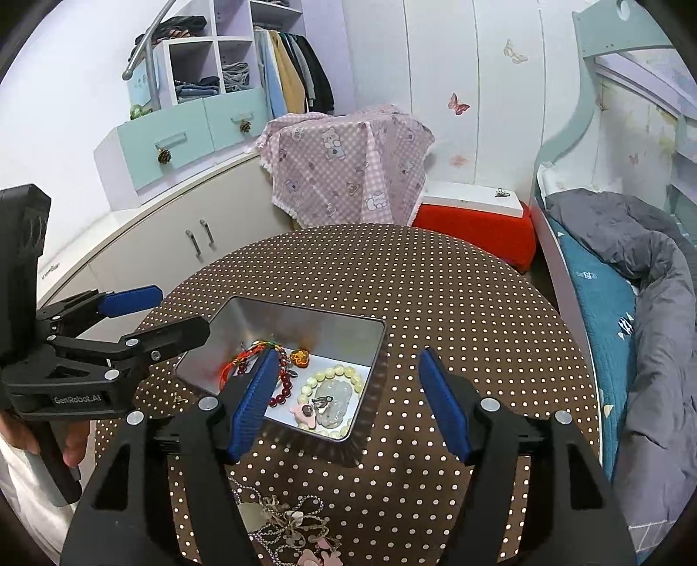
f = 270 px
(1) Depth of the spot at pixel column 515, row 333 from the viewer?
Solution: 238 mm, roughly.
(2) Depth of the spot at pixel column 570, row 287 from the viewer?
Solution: 691 mm, roughly.
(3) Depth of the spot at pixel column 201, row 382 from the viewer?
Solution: 191 mm, roughly.
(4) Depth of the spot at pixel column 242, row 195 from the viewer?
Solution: 945 mm, roughly.
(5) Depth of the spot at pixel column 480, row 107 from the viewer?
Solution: 1114 mm, roughly.
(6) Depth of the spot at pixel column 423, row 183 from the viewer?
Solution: 1299 mm, roughly.
